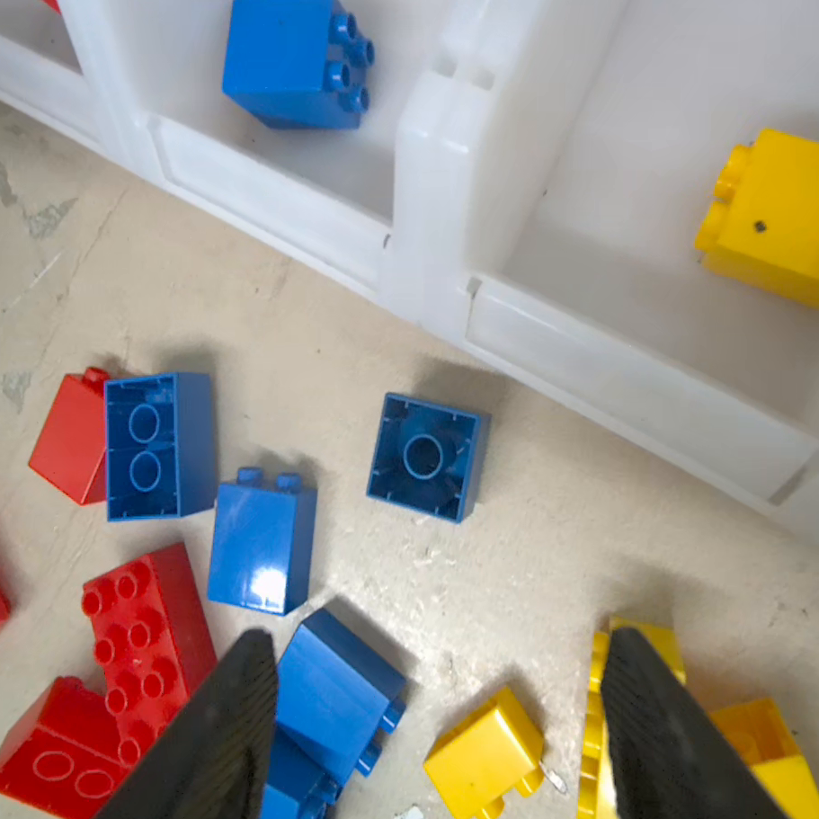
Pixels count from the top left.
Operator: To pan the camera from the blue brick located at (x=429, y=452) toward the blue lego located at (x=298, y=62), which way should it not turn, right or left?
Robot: Right.
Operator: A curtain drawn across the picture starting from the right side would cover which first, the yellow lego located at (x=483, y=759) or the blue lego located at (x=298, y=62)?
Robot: The yellow lego.
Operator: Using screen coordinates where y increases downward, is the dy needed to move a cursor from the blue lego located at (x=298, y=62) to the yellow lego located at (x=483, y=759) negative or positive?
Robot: Positive.
